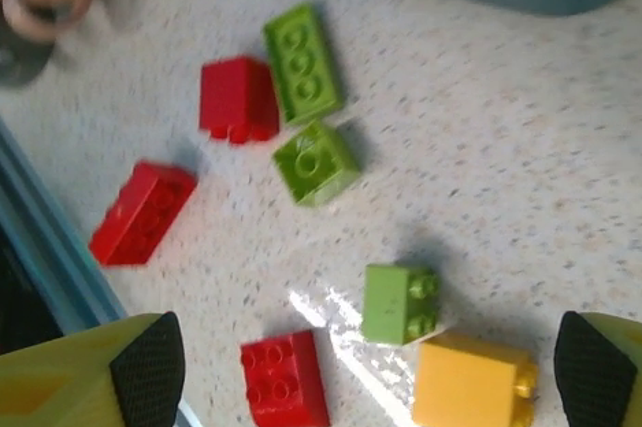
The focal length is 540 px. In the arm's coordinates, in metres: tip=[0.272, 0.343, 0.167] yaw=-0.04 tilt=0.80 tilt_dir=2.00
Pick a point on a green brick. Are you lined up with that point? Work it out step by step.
Green brick: pixel (401, 303)
Going straight down, the gripper lands at: (518, 296)
Gap right in the image: about -0.042 m
Gap up in the image: about -0.002 m
Image right, in the arm's axes = (cos(yaw), sin(yaw)) = (cos(-0.04), sin(-0.04)) = (0.999, -0.040)
Image up, in the arm's axes = (-sin(yaw), cos(yaw)) = (0.040, 0.999)
Move = gap right * image right + gap up * image up = -0.042 * (0.999, -0.040) + (-0.002) * (0.040, 0.999) = (-0.042, 0.000) m
New position = tip + move = (0.272, 0.343) + (-0.042, 0.000) = (0.230, 0.343) m
Distance to move = sqrt((-0.042)^2 + 0.000^2) = 0.042 m
Lined up (within 0.02 m)? 0.042 >= 0.02, so no
